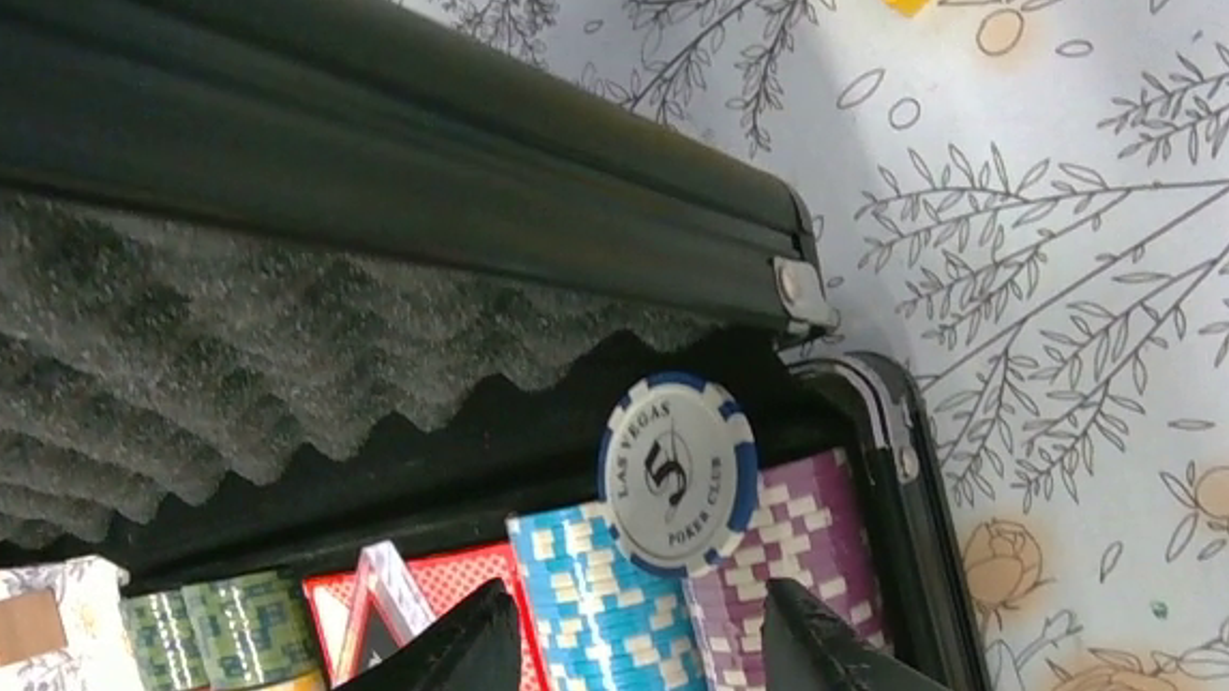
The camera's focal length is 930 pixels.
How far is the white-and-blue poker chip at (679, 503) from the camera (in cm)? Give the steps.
Physical size ≈ 3.8 cm
Edges: (679, 374), (679, 578)
Apparent size = 578 - 374 = 204 px
Depth = focal length · physical size / apparent size = 930 · 3.8 / 204 = 17.3 cm
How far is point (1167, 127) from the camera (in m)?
0.166
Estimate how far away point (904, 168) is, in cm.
19.2
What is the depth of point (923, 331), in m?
0.197
